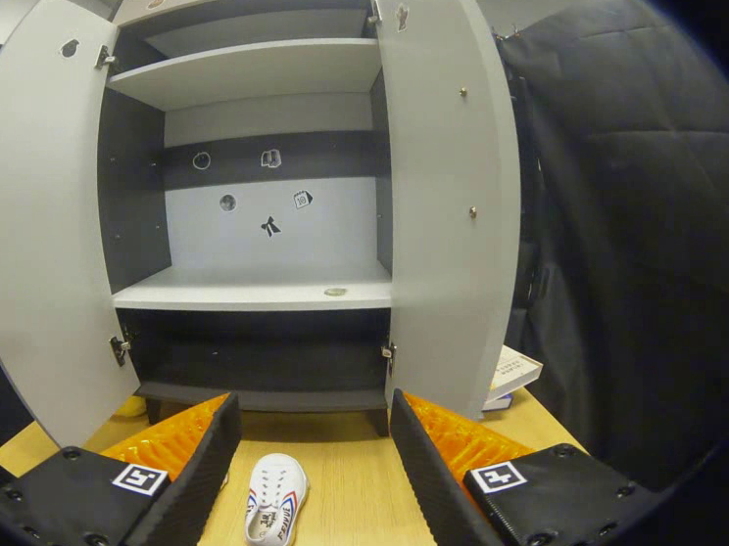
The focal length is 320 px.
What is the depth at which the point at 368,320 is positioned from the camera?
0.727 m

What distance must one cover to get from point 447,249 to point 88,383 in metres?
0.511

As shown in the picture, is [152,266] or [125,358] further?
[152,266]

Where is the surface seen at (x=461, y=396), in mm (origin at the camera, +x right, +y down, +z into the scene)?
(77, 105, 212)

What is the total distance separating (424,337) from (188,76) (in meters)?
0.596

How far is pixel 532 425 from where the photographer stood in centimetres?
51.6

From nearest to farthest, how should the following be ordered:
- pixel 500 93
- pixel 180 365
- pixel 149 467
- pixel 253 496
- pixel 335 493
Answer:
pixel 149 467
pixel 500 93
pixel 253 496
pixel 335 493
pixel 180 365

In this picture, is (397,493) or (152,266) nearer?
(397,493)

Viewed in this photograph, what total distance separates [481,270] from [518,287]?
3.075 feet

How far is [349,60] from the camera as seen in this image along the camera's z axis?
0.420 meters

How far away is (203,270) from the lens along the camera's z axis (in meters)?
0.611

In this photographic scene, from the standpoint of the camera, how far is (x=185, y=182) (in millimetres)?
601

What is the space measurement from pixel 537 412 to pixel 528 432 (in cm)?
8.0

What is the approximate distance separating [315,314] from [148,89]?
2.165 feet

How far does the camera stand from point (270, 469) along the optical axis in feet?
1.221

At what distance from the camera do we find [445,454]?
0.297 feet

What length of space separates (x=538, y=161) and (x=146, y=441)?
1246 millimetres

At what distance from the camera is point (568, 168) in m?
0.801

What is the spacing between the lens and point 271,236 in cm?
67.4

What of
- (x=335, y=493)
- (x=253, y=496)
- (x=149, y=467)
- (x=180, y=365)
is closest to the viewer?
(x=149, y=467)

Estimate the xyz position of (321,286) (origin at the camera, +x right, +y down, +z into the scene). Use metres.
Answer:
(-0.069, 0.025, 0.507)

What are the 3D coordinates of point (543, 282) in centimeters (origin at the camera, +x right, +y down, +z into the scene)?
(63.5, 3.9, 96.8)

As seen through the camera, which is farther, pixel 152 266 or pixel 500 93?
pixel 152 266
